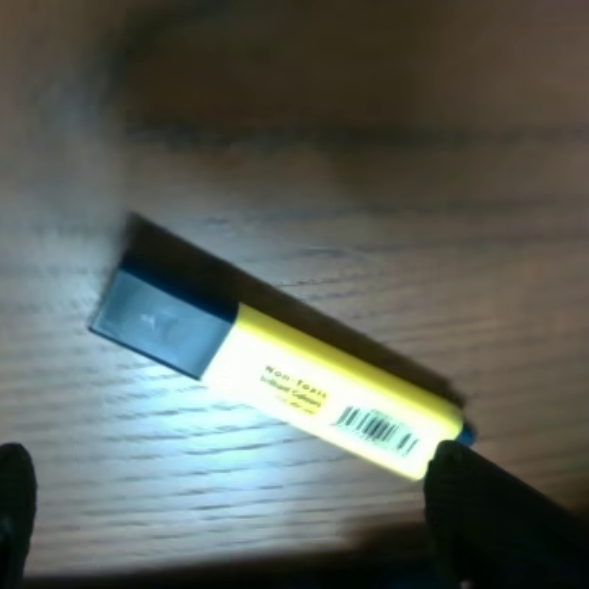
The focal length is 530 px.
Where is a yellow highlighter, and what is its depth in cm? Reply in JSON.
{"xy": [260, 362], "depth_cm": 14.3}
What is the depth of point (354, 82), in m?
0.134
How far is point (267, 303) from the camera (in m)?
0.153
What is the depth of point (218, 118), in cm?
13.6
